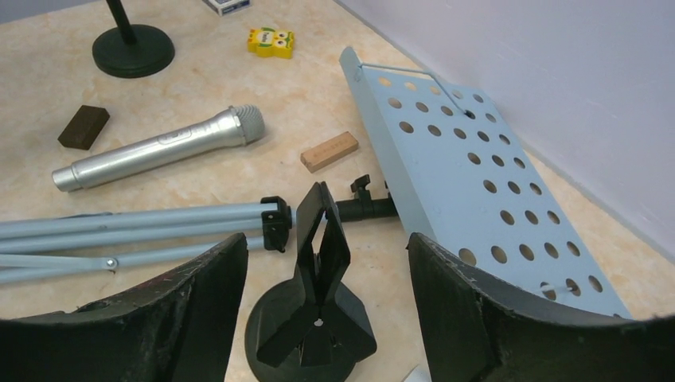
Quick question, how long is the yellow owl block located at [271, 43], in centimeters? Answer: 7.1 cm.
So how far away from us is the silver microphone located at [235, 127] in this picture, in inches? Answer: That's 16.1 in.
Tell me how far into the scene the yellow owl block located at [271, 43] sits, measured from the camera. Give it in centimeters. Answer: 53.4 cm.
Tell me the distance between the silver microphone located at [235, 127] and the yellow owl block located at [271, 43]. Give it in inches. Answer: Approximately 7.9 in.
